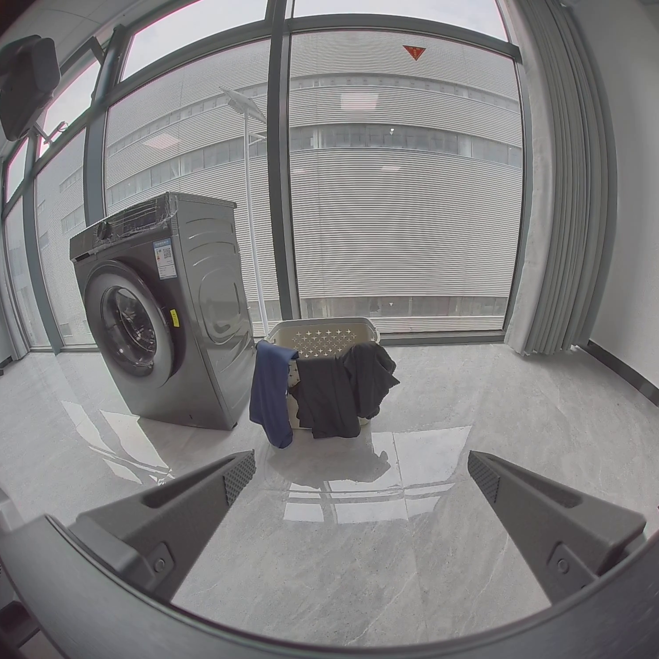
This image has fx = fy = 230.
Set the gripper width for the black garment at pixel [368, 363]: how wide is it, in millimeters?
132

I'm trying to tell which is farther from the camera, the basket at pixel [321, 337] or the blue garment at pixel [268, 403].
basket

